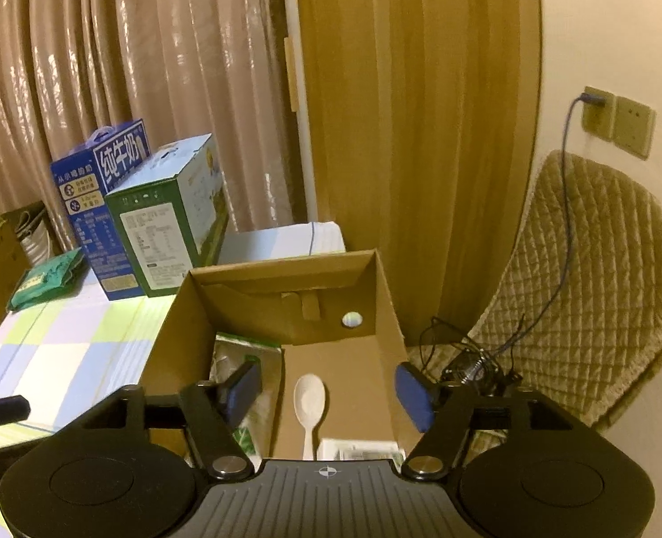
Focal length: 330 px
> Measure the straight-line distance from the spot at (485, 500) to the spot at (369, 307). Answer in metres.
The distance is about 0.345 metres.
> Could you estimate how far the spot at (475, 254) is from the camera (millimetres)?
Close to 775 millimetres.
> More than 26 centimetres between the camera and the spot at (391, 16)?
Yes.
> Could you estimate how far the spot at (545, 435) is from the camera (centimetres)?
It's 5.7 centimetres away.
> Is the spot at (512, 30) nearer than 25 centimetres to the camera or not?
No.
